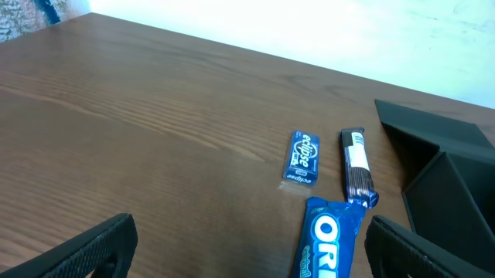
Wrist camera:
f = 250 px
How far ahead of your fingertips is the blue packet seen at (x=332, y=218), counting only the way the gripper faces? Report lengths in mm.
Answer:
107 mm
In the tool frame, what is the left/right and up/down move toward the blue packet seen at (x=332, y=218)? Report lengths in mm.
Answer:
78 mm right / 97 mm down
